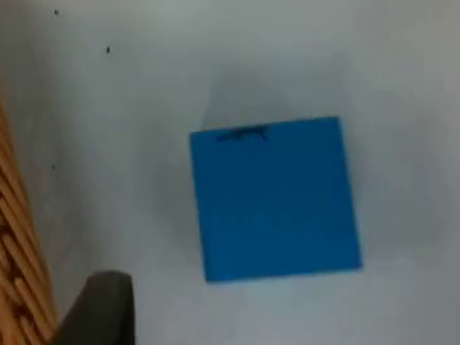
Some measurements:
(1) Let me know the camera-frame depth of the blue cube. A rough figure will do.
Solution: 10 inches
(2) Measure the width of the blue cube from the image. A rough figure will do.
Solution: 2 inches
